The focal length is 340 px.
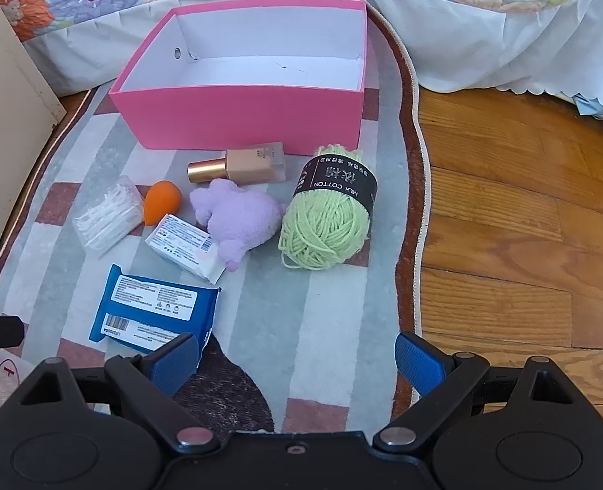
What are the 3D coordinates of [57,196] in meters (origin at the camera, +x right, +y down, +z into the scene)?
(-0.354, -0.075, 0.404)

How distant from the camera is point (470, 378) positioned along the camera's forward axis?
75 mm

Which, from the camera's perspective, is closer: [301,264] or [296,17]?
[301,264]

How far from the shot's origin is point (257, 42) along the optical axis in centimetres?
46.2

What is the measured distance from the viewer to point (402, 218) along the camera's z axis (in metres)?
0.367

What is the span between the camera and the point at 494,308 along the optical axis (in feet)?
1.065

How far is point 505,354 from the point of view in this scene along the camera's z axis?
0.303 meters

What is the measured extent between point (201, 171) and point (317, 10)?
280 mm

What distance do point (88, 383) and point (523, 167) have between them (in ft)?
1.696

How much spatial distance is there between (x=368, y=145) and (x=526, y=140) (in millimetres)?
261

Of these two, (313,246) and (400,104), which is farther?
(400,104)

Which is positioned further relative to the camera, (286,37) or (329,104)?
(286,37)

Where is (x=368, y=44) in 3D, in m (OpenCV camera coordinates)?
(0.098, -0.293, 0.434)

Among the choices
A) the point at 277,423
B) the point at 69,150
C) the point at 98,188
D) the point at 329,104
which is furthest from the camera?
the point at 69,150

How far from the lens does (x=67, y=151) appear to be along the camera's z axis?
441 mm

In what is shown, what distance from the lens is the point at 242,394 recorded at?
293mm

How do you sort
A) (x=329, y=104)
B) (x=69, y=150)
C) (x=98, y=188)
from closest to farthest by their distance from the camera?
1. (x=329, y=104)
2. (x=98, y=188)
3. (x=69, y=150)

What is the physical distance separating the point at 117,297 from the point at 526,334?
433mm

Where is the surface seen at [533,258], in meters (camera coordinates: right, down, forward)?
(0.280, 0.013, 0.347)

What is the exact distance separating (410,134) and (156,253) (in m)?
0.346

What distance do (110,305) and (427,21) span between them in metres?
0.512

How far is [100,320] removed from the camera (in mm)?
294

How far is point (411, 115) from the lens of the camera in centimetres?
43.4
